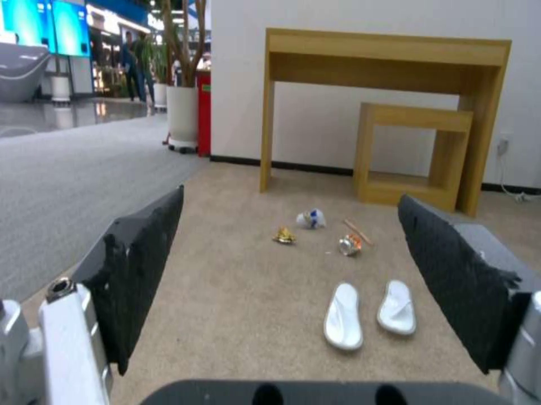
[request] Please estimate how far pixel (324, 242) lies from pixel (329, 106).
[A] 6.38 meters
[B] 1.19 meters
[C] 2.08 meters
[D] 3.64 meters
[reply] [B]
[request] Depth to pixel (61, 38), please.
[A] 6.11 meters
[B] 3.32 meters
[reply] [A]
[request] Measure how much further back pixel (34, 133) is relative to pixel (329, 106).
[A] 0.78 meters
[B] 1.45 meters
[reply] [A]
[request] From pixel (34, 133), how far is pixel (105, 75)?
[A] 4.45 meters
[B] 2.42 meters
[reply] [A]
[request] For this image, determine the depth of pixel (182, 91).
[A] 3.40 meters
[B] 2.37 meters
[C] 1.66 meters
[reply] [B]
